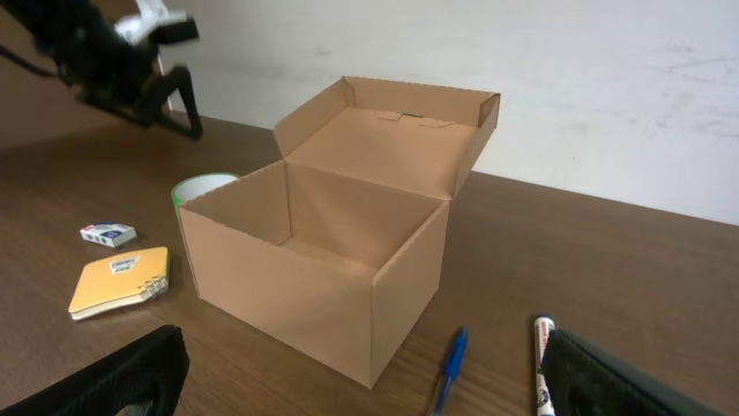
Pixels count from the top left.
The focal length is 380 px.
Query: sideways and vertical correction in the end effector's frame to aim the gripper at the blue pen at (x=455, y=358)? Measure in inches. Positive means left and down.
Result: -2.7, 6.2
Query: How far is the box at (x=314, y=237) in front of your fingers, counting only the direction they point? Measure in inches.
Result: 12.3
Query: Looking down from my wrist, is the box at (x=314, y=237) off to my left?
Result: yes
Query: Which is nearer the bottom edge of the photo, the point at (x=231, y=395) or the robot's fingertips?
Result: the point at (x=231, y=395)
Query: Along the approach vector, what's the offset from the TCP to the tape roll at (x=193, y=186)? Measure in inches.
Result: 14.7
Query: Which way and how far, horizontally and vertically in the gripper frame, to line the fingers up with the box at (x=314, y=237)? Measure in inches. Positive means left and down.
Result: 2.4, 5.6
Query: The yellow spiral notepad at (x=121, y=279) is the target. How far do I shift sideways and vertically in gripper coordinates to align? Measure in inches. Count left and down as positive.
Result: 9.5, 5.7
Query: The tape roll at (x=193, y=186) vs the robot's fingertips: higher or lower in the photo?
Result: higher
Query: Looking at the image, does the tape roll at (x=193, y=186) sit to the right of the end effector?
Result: no
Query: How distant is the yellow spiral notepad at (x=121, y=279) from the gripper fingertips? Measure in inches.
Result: 14.2
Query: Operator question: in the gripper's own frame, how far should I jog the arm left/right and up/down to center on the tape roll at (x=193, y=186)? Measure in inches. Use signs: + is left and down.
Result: 8.8, 4.1
